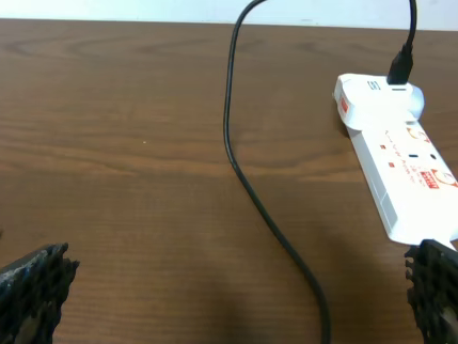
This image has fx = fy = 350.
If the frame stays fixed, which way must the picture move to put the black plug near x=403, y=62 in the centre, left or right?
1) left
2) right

1) left

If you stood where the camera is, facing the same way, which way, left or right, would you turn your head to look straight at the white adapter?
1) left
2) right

2) right

